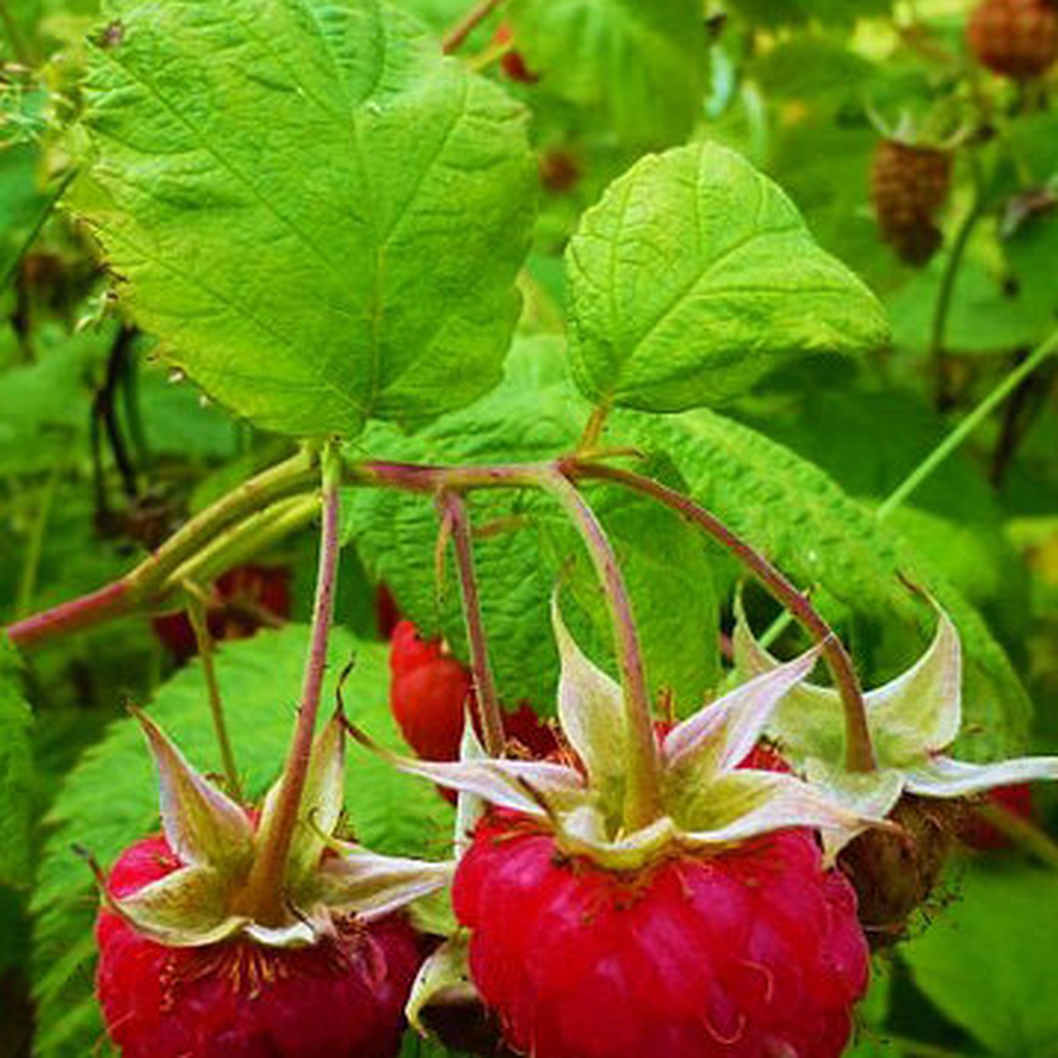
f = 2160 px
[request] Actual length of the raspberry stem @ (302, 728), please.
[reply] 19 mm
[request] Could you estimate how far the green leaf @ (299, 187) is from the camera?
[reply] 92 mm
